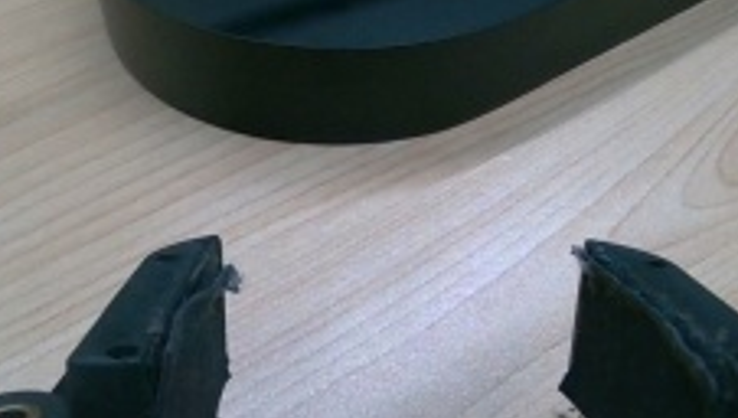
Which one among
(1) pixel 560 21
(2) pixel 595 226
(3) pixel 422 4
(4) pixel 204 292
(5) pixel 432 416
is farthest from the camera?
(3) pixel 422 4

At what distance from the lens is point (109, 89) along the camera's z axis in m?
0.20

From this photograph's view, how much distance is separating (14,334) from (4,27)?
12.0 centimetres

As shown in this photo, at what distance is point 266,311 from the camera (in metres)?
0.15

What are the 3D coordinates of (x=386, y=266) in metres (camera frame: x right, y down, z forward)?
(0.004, 0.013, 0.165)

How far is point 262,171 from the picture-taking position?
0.18 m

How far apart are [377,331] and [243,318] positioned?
29mm

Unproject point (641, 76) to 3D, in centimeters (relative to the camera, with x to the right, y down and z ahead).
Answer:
(8.1, -3.9, 21.7)

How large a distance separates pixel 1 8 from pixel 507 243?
180 mm

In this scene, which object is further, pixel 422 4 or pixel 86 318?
pixel 422 4

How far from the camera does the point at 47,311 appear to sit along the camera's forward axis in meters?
0.15

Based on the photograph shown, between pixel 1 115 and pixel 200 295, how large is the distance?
0.14m

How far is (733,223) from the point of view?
17.8 cm

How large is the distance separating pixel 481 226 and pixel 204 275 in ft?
0.32

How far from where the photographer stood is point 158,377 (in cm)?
7.0

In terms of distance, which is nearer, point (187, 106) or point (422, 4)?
point (187, 106)

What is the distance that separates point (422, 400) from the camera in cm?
14.2

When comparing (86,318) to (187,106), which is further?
(187,106)

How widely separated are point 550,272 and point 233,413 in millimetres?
78

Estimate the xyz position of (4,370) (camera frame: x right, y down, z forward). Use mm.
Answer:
(-76, 34, 141)

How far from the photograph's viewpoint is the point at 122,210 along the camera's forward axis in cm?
17.3

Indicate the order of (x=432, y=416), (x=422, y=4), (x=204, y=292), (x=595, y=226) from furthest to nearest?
1. (x=422, y=4)
2. (x=595, y=226)
3. (x=432, y=416)
4. (x=204, y=292)

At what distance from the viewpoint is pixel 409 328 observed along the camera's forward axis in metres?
0.15
